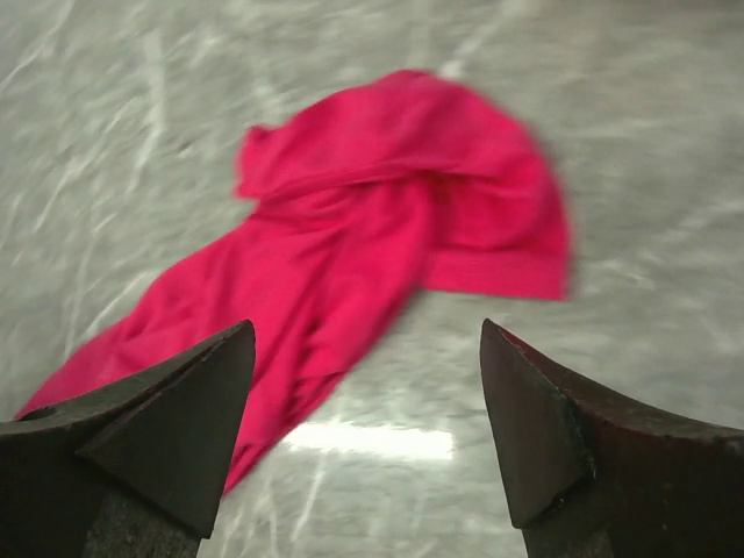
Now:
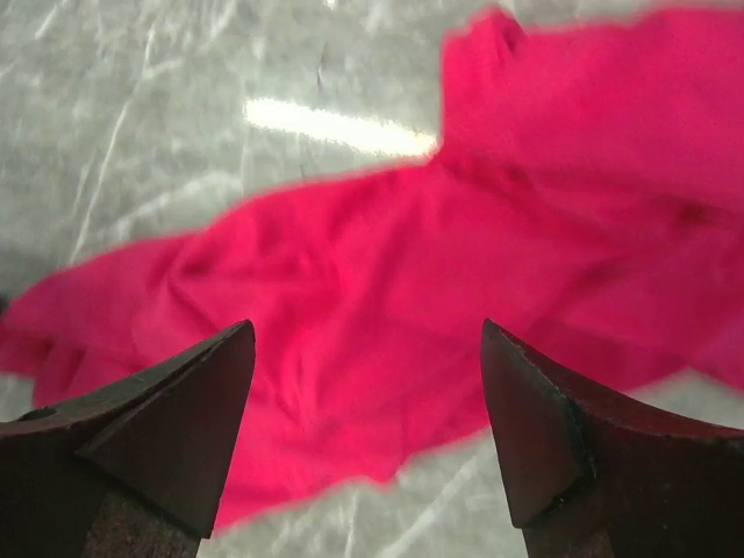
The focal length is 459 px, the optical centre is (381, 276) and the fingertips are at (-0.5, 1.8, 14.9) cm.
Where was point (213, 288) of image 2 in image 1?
[143, 342]
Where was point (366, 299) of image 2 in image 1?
[216, 309]
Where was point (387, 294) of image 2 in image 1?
[231, 300]
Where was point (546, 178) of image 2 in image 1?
[289, 197]
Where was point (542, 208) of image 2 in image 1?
[298, 217]
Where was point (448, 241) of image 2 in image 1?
[256, 254]
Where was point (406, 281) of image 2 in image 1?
[241, 287]
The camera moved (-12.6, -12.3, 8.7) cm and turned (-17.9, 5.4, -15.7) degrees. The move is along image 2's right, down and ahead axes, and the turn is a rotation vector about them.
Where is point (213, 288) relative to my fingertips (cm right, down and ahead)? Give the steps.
Same point in image 1: (143, 342)
Lens distortion: small
With the camera's turn undone = (143, 342) rotated by (17.9, -5.4, 15.7) degrees = (88, 119)
Parallax in y = 119 - 288 = -169 px
Pixels from centre = 119 - 276 = -157 px
Depth = (focal length · move down - pixels from centre · move ahead) / parallax = (459 · (-12.3) - (-157) · 8.7) / (-169) = (-5645.7 - (-1365.9)) / (-169) = -4279.8 / (-169) = 25.3 cm
Right of the camera = (x - centre x) · depth / focal length = (213 - 381) · 25.3 / 459 = -9.3 cm
Down from the camera = (y - centre y) · depth / focal length = (288 - 276) · 25.3 / 459 = 0.7 cm
Offset = (right, down, depth) - fingertips = (-9.3, 0.7, 25.3) - (-0.5, 1.8, 14.9) = (-8.8, -1.1, 10.4) cm
Is that point where the fingertips would close? no
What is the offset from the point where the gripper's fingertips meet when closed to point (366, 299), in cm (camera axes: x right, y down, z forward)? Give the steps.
Same point in image 1: (216, 309)
Lens distortion: small
With the camera's turn undone = (216, 309) rotated by (17.9, -5.4, 15.7) degrees = (175, 106)
Parallax in y = 106 - 299 = -193 px
Pixels from centre = 106 - 276 = -170 px
Depth = (focal length · move down - pixels from centre · move ahead) / parallax = (459 · (-12.3) - (-170) · 8.7) / (-193) = (-5645.7 - (-1479)) / (-193) = -4166.7 / (-193) = 21.6 cm
Right of the camera = (x - centre x) · depth / focal length = (366 - 381) · 21.6 / 459 = -0.7 cm
Down from the camera = (y - centre y) · depth / focal length = (299 - 276) · 21.6 / 459 = 1.1 cm
Offset = (right, down, depth) - fingertips = (-0.7, 1.1, 21.6) - (-0.5, 1.8, 14.9) = (-0.2, -0.7, 6.7) cm
Is that point where the fingertips would close? no
